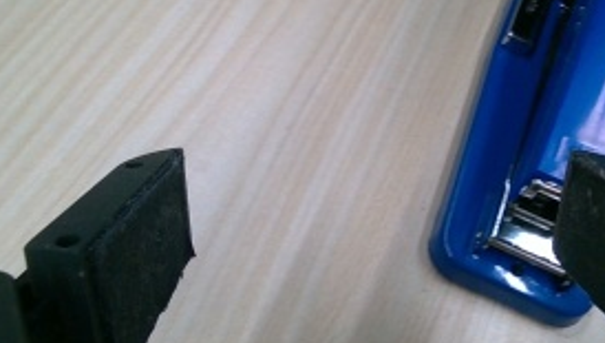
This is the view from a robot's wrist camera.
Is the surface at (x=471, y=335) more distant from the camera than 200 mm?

no

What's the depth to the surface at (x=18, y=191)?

approx. 154 mm

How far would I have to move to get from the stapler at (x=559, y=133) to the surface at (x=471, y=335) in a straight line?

approx. 62 mm

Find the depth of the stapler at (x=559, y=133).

approx. 123 mm

